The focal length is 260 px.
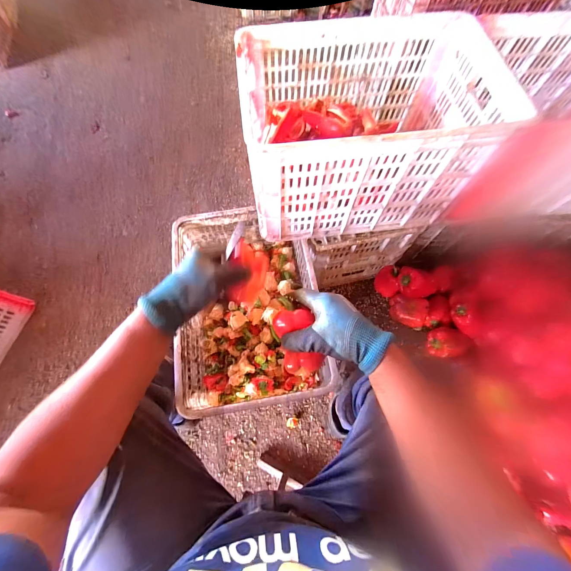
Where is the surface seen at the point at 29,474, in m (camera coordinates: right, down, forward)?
(-0.218, 0.161, 0.215)

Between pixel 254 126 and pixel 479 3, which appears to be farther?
pixel 479 3

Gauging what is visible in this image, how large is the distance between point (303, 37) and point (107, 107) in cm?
118.1

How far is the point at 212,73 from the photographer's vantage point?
54.76 inches

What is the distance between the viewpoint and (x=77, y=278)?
3.105ft

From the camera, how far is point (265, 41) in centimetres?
57.9

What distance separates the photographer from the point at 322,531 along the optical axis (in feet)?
0.886

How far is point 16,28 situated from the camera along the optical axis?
151.0cm

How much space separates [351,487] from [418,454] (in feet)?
0.491

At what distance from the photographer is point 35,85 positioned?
4.444 ft

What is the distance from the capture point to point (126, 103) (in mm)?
1292

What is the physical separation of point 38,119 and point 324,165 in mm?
1561

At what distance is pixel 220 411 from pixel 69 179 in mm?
1209

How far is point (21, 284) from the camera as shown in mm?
928

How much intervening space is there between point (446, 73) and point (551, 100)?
423mm

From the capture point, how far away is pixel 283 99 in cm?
68.9

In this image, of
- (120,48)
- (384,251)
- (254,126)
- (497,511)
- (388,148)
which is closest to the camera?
(497,511)

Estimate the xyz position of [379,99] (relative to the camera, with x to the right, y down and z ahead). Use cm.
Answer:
(25.4, -50.4, 73.2)

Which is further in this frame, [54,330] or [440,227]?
[54,330]

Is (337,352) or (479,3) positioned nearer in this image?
(337,352)

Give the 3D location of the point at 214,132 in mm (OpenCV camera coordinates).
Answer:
(-326, -707, 1226)

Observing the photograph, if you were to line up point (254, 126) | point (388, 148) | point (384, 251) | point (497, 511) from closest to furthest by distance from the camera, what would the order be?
1. point (497, 511)
2. point (388, 148)
3. point (254, 126)
4. point (384, 251)

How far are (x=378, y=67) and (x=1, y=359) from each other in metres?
1.401
